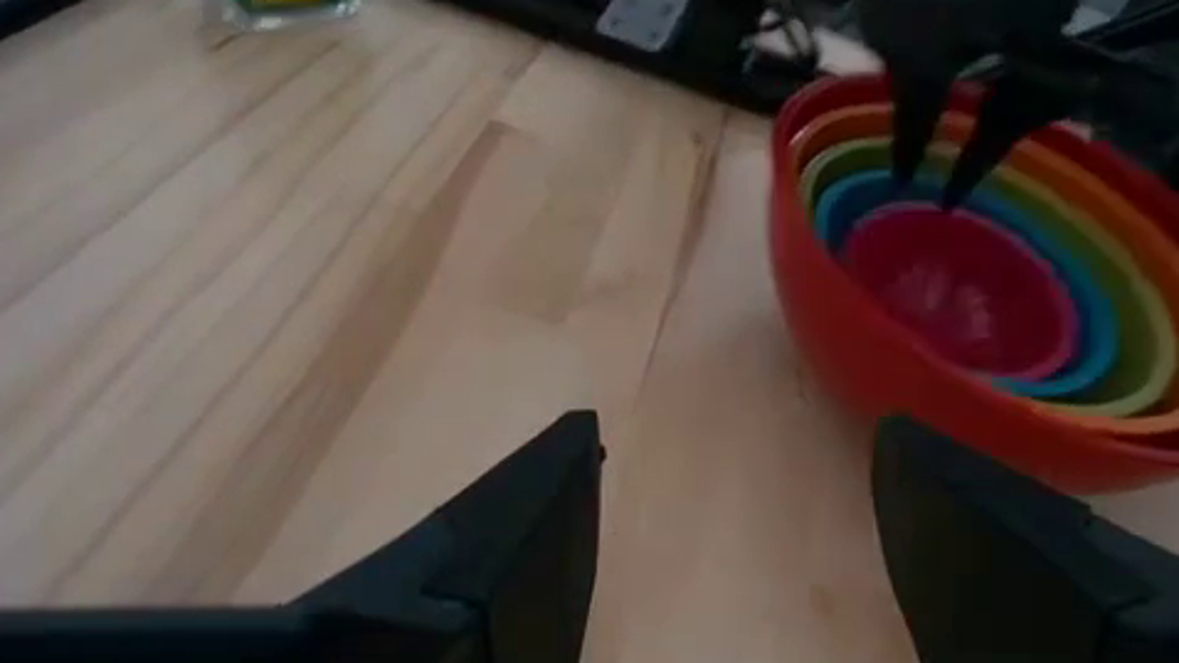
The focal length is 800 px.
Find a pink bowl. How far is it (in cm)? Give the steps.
Location: (968, 296)
Endpoints: (866, 215), (1067, 362)
Apparent span = sqrt((1067 - 866)^2 + (362 - 215)^2) = 249 px
Real span ≈ 12.1 cm
Distance = focal length * real span / apparent span = 800 * 12.1 / 249 = 38.9 cm
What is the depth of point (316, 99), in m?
0.47
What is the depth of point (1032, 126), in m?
0.34
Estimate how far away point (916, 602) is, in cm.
9.4
